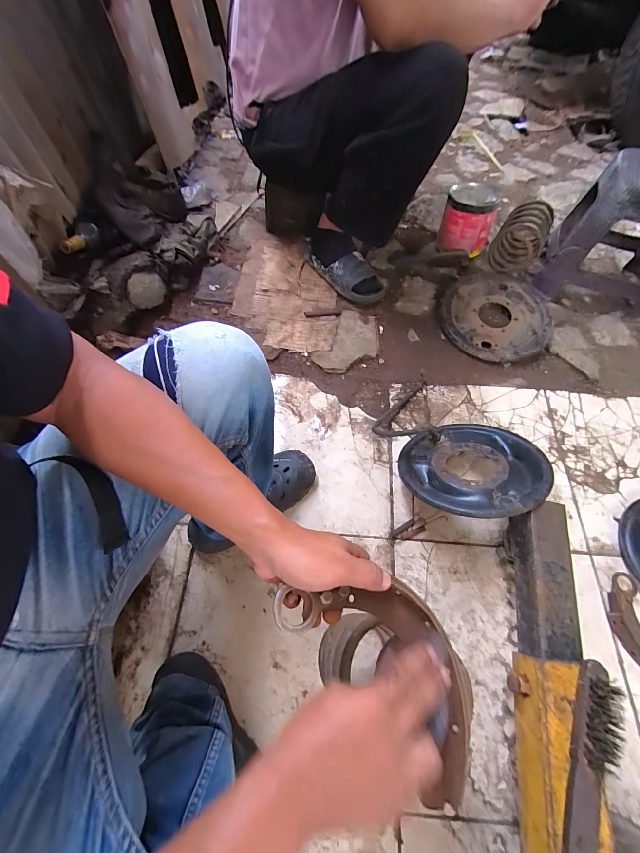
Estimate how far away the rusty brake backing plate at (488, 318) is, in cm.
95.8
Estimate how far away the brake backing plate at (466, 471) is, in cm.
66.8
